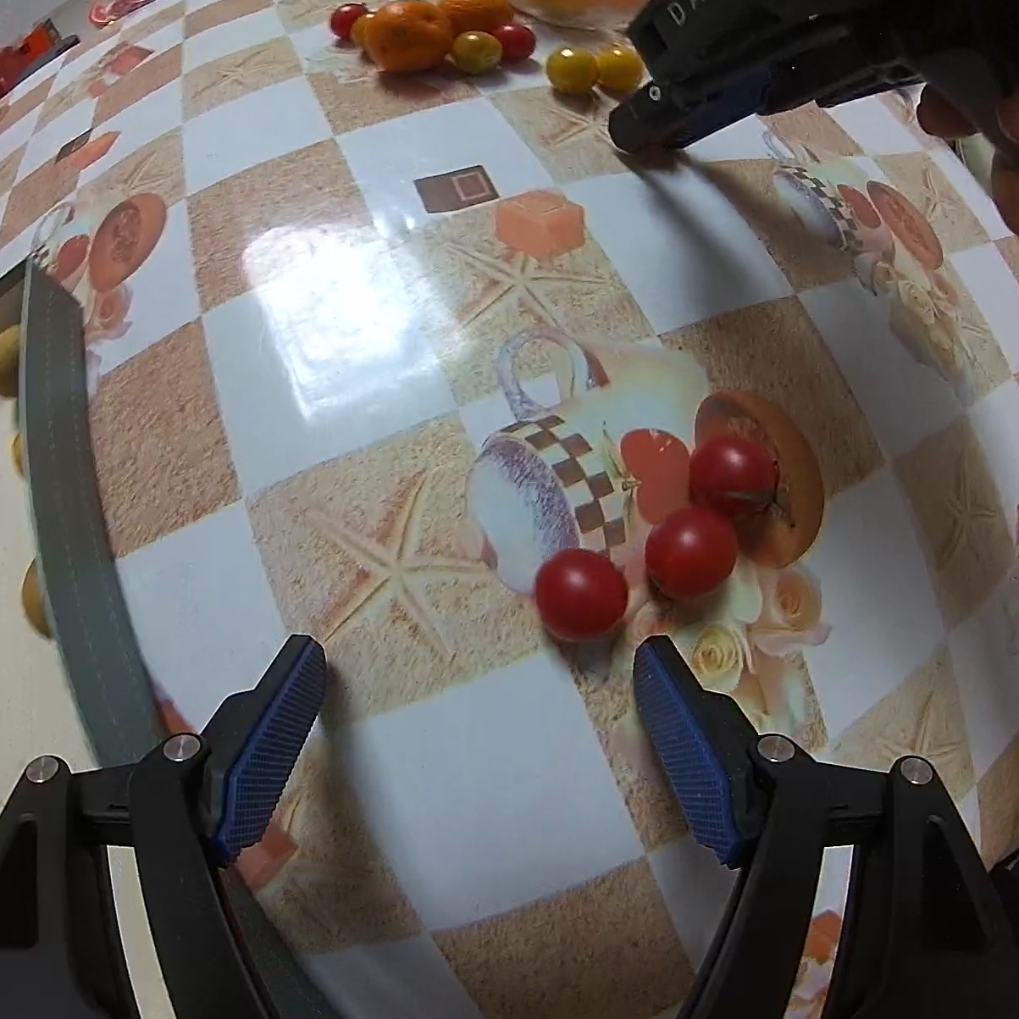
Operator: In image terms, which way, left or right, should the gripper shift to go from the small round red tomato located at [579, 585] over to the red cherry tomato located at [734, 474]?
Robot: right
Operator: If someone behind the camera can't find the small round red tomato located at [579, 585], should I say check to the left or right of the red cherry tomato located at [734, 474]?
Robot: left
